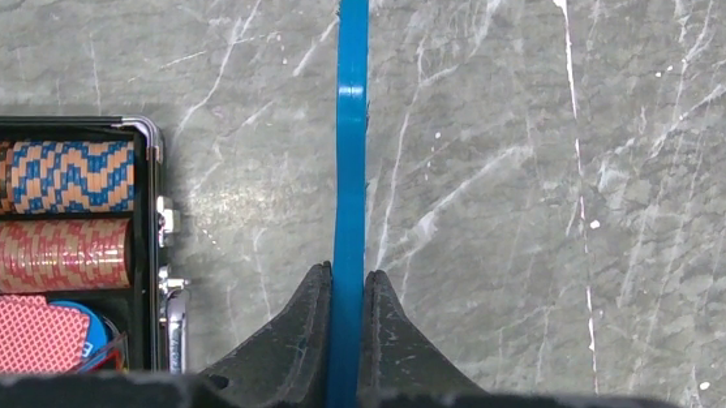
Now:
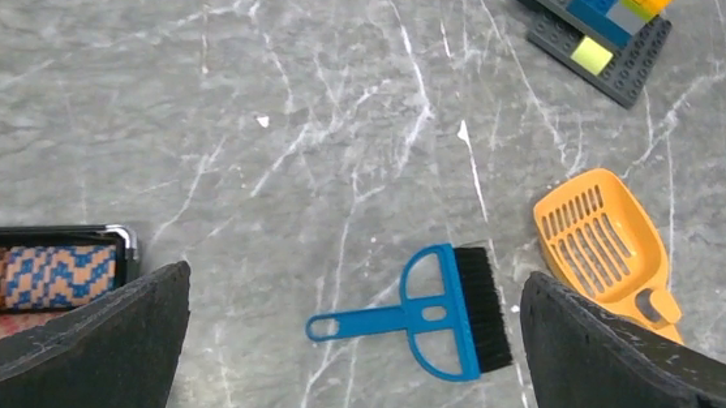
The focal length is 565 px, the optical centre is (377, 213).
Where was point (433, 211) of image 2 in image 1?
[512, 101]
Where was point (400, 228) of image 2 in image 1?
[471, 122]
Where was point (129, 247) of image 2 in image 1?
[150, 145]
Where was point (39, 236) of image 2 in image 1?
[45, 129]
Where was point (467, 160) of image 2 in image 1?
[561, 36]
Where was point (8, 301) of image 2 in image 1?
[18, 208]
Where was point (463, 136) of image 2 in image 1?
[560, 1]
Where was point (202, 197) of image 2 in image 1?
[235, 75]
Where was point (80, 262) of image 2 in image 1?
[93, 166]
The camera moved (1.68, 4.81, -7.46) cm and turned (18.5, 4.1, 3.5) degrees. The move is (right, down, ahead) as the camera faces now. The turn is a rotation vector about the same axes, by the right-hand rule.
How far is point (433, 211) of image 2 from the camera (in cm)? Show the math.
In image 1: (512, 101)
Lens distortion: small
Without the rotation = (512, 101) rotated by (-18.5, -4.1, -3.5) degrees = (467, 279)
Shift in y = 279 − 211 = 68 px
Pixels from centre = 279 − 213 = 66 px
Depth = (focal length × move down − pixels from centre × move ahead) ÷ shift = (565 × 4.81 − 66 × (-7.46)) ÷ 68 = (2717.65 − (-492.36)) ÷ 68 = 3210.01 ÷ 68 = 47.2 cm
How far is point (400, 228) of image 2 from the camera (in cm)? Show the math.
In image 1: (471, 122)
Lens distortion: small
Without the rotation = (471, 122) rotated by (-18.5, -4.1, -3.5) degrees = (429, 302)
Shift in y = 302 − 228 = 74 px
Pixels from centre = 302 − 213 = 89 px
Depth = (focal length × move down − pixels from centre × move ahead) ÷ shift = (565 × 4.81 − 89 × (-7.46)) ÷ 74 = (2717.65 − (-663.94)) ÷ 74 = 3381.59 ÷ 74 = 45.7 cm
